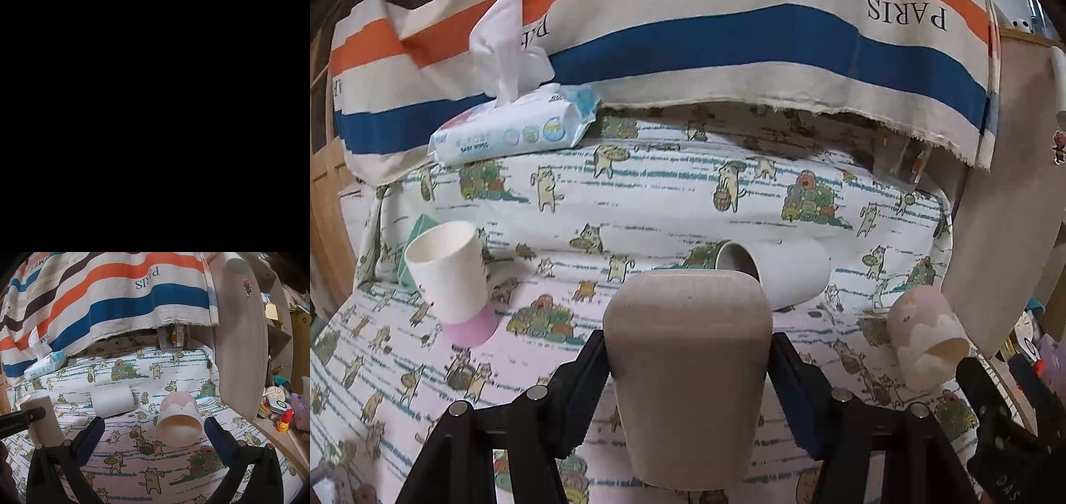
Estimate the distance from the camera to the wooden shelf panel located at (242, 339). Roughly is fine.
227 mm
Give me the direct distance from the spot at pixel (125, 471) to the wooden shelf panel located at (242, 339). Roughly is fine.
377 mm
Depth check: which is nearer the camera, the spot at pixel (237, 365) or the spot at pixel (163, 463)?
the spot at pixel (163, 463)
